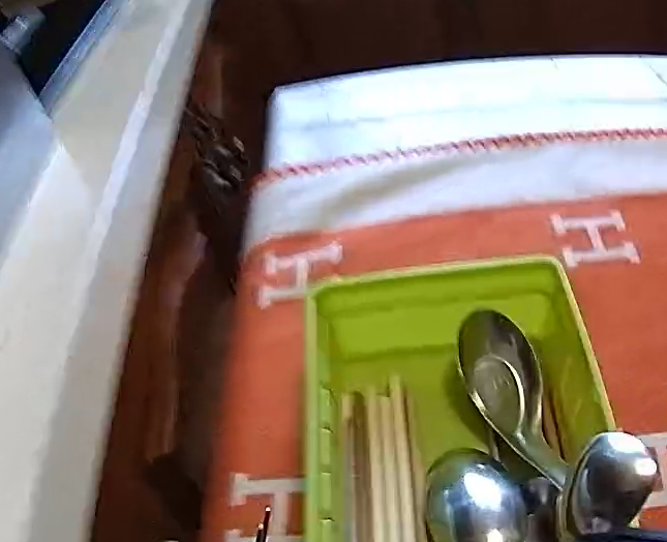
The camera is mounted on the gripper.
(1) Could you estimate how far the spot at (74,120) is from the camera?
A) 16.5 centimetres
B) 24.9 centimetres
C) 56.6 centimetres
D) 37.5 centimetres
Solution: D
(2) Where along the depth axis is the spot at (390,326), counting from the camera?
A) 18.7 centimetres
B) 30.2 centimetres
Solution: B
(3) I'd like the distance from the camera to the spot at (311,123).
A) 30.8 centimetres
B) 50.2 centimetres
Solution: B
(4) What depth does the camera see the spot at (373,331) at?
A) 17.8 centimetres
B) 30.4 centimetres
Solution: B
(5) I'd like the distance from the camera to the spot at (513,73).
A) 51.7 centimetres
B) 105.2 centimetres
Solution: A
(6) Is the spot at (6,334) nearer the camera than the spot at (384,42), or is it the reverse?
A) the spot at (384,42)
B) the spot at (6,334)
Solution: B
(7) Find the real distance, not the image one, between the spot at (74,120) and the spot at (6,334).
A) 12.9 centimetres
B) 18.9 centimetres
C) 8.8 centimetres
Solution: B
